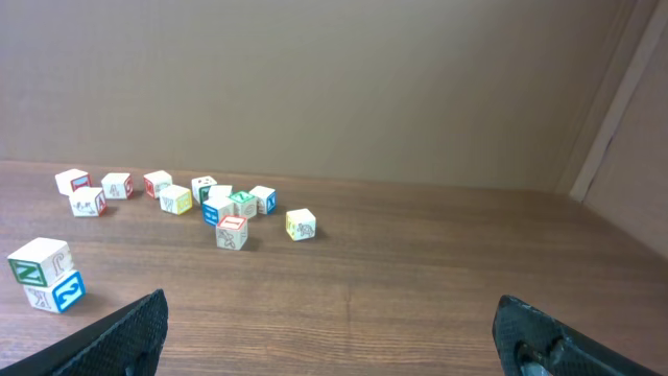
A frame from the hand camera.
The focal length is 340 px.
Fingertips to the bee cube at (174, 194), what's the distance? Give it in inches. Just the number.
17.0
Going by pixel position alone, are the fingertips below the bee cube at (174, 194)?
yes
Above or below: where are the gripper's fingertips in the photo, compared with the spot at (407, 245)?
below
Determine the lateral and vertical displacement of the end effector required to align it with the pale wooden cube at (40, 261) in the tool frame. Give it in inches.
left 9.6, then down 4.0
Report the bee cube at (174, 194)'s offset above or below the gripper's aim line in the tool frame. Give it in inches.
down 5.2
